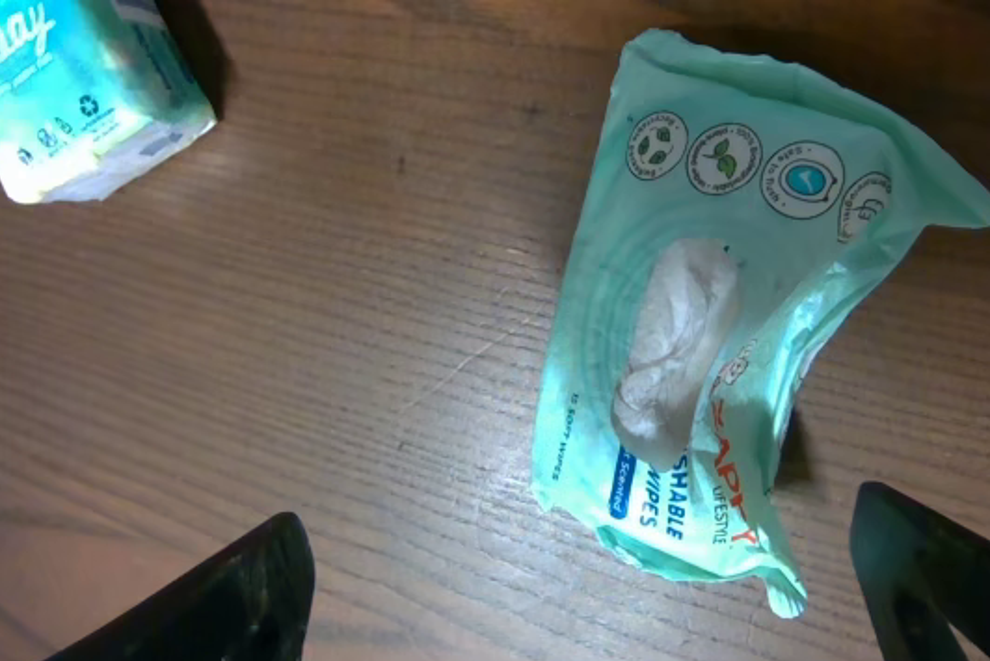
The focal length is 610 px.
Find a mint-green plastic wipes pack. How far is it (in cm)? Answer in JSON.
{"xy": [769, 185], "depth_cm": 10.9}
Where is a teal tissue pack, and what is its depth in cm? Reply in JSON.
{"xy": [92, 108], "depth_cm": 14.5}
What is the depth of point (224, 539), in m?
0.203
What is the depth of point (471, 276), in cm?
16.2
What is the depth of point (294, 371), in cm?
18.2
